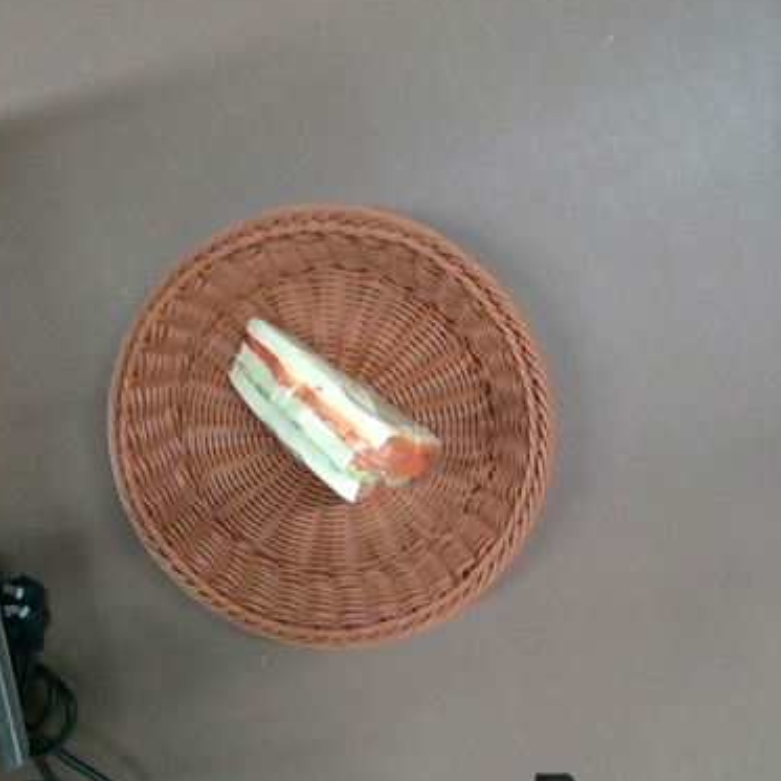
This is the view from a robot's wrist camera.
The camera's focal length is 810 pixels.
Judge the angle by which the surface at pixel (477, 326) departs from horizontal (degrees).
around 60°
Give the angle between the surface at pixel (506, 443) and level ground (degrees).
around 53°
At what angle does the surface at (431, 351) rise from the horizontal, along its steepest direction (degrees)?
around 3°
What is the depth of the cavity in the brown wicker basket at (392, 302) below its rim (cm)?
around 4.3cm
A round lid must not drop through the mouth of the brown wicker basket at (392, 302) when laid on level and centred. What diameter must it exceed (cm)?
around 27.4cm
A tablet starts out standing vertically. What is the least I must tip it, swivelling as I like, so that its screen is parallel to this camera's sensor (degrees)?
around 84°
